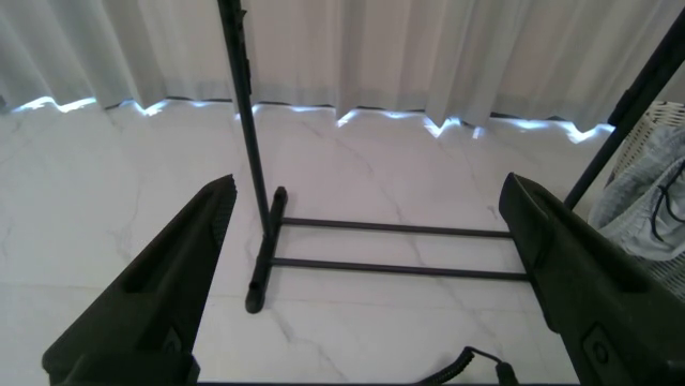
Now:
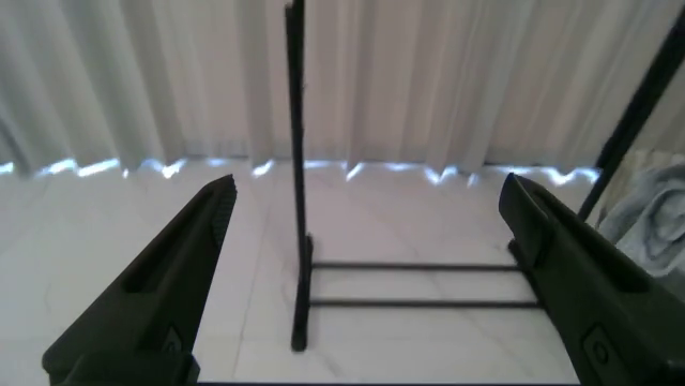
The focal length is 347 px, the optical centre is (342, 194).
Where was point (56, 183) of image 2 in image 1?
[31, 120]
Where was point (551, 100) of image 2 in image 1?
[579, 41]
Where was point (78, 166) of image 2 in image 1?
[55, 104]
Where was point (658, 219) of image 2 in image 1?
[673, 191]
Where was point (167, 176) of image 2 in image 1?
[146, 118]
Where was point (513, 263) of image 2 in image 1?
[505, 229]
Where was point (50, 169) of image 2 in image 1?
[26, 106]
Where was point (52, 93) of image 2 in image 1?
[12, 22]
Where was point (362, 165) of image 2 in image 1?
[354, 113]
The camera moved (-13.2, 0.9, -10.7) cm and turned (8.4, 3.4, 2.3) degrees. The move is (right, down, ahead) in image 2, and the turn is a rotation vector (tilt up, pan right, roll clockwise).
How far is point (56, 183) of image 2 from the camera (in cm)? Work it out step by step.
Same point in image 1: (31, 120)
Lens distortion: small
With the camera's turn undone = (31, 120) rotated by (-8.4, -3.4, -2.3) degrees = (-4, 183)
Parallax in x = -4 - 56 = -60 px
Pixels from centre = -4 - 342 = -346 px
Depth = (focal length * move right - pixels from centre * move ahead) / parallax = (347 * (-13.2) - (-346) * (-10.7)) / (-60) = (-4580.4 - 3702.2) / (-60) = -8282.6 / (-60) = 138.0 cm
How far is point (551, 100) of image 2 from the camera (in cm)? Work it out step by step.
Same point in image 1: (579, 41)
Lens distortion: small
With the camera's turn undone = (579, 41) rotated by (-8.4, -3.4, -2.3) degrees = (534, 95)
Parallax in x = 534 - 551 = -17 px
Pixels from centre = 534 - 342 = 192 px
Depth = (focal length * move right - pixels from centre * move ahead) / parallax = (347 * (-13.2) - 192 * (-10.7)) / (-17) = (-4580.4 - (-2054.4)) / (-17) = -2526 / (-17) = 148.6 cm
